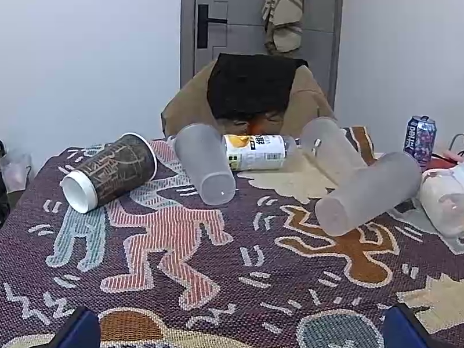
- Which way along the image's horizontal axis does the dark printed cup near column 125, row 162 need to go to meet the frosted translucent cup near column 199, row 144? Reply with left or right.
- right
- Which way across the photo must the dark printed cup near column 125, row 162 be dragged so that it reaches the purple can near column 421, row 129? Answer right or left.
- right
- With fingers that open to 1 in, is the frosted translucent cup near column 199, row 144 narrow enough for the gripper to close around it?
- no
